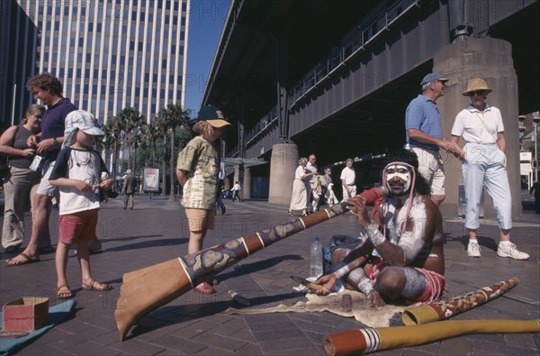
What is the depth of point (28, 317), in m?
2.311
